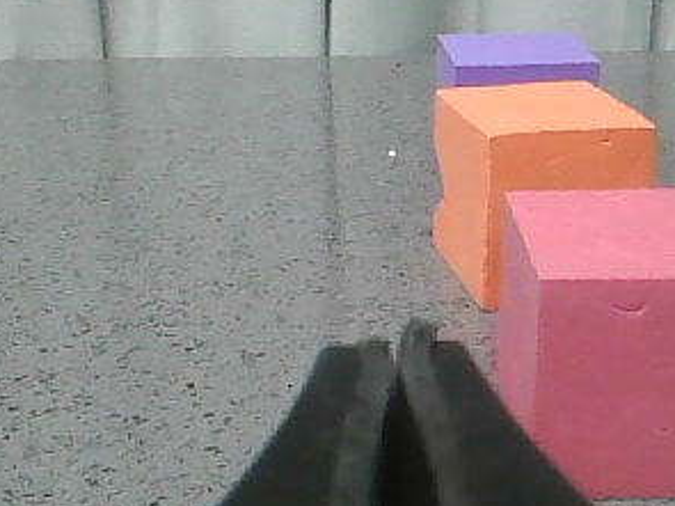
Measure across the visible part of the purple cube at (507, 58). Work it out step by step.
Real span ≈ 6.5 cm
Endpoints: (440, 60), (595, 57)
Apparent span = √((595 − 440)² + (60 − 57)²) = 155 px
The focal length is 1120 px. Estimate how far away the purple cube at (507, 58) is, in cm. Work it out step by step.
Distance = focal length × real span / apparent span = 1120 × 6.5 / 155 = 47.0 cm
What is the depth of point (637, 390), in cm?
26.8
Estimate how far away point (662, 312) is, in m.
0.26
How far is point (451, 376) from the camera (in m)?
0.11
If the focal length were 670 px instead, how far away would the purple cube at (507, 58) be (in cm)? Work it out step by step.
Distance = focal length × real span / apparent span = 670 × 6.5 / 155 = 28.1 cm
